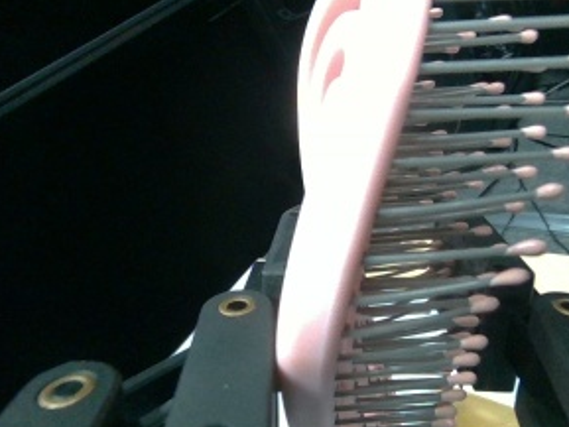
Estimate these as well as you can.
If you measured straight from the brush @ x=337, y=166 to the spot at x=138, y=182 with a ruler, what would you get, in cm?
Roughly 114 cm.
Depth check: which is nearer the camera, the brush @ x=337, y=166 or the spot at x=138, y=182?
The brush @ x=337, y=166.
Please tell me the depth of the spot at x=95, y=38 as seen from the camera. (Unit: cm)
Roughly 104 cm.
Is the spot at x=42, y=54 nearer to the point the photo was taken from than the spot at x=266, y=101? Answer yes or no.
Yes.
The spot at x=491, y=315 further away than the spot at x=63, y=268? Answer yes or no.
No.
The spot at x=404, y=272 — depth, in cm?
Roughly 7 cm.
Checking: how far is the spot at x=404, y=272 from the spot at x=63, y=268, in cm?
Roughly 112 cm.
